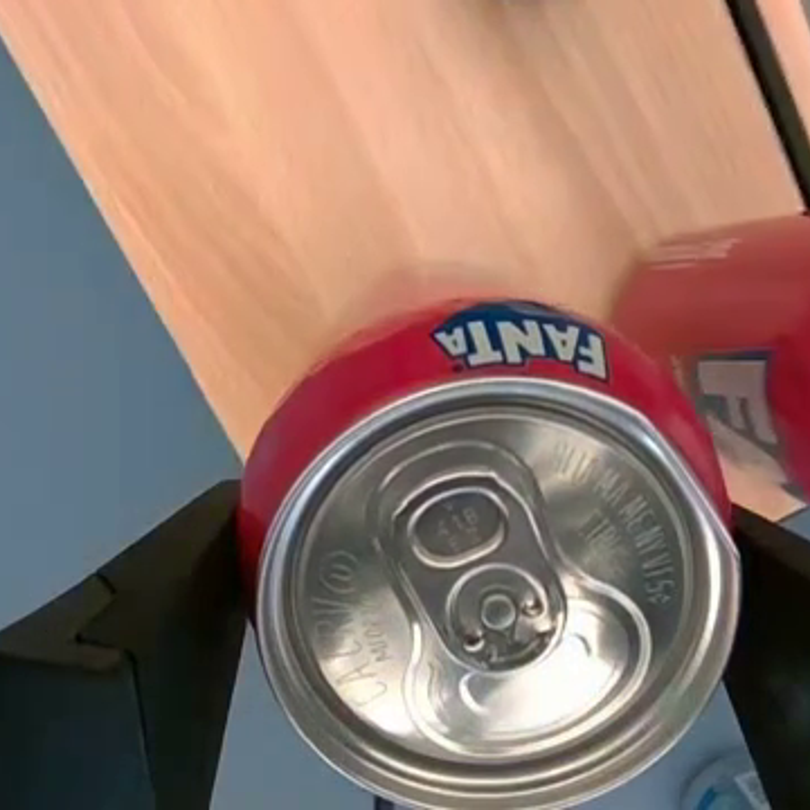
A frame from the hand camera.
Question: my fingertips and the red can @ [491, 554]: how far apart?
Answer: 2.8 centimetres.

